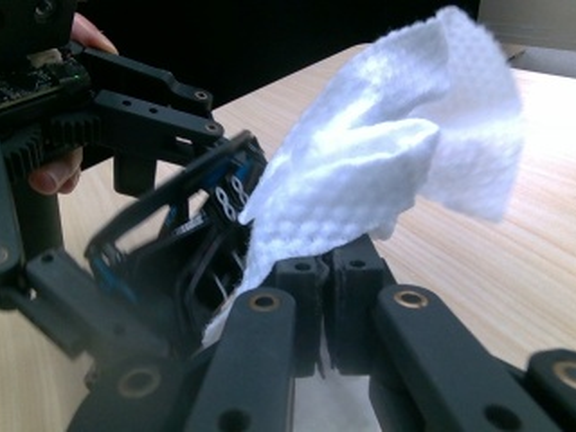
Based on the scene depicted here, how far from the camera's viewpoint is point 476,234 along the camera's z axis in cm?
27.2

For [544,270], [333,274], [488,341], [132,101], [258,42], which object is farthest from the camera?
[258,42]

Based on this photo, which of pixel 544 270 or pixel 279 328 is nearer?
pixel 279 328

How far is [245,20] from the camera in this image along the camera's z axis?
31.20 inches

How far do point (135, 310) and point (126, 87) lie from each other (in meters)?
0.108

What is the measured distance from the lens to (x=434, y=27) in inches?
3.35

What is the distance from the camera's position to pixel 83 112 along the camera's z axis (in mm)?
145

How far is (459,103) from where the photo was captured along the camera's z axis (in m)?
0.089

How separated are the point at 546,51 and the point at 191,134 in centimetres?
193.1

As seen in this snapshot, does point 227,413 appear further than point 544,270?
No

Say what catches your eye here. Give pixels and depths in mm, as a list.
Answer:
- white wipe (384, 162): 88 mm

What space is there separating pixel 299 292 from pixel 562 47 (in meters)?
1.724

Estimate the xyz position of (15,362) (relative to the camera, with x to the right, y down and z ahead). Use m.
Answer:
(-0.193, 0.104, 0.270)

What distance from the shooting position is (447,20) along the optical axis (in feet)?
0.276

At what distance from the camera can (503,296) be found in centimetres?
23.2

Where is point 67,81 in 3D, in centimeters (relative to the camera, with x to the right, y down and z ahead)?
(-7.9, -4.8, 13.8)

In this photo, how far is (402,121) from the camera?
0.090 m
